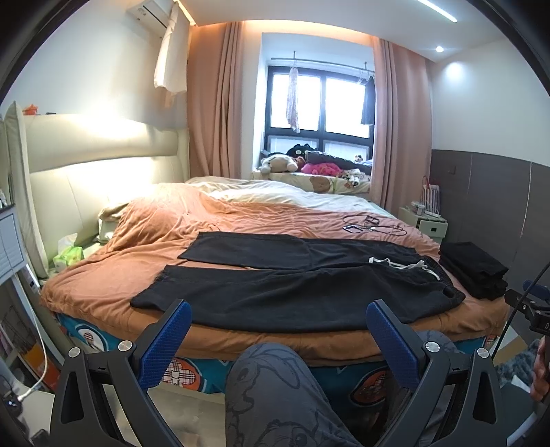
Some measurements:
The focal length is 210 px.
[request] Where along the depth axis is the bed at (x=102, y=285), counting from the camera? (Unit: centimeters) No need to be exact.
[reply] 46 cm
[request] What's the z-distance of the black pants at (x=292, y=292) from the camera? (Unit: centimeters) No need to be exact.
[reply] 51 cm
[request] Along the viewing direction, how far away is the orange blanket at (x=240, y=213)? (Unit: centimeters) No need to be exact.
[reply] 119 cm
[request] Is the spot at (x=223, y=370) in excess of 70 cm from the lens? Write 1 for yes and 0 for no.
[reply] 0
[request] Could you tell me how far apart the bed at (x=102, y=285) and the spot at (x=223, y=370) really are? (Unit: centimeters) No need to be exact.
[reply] 43 cm
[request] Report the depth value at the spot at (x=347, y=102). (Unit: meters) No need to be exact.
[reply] 2.39 m
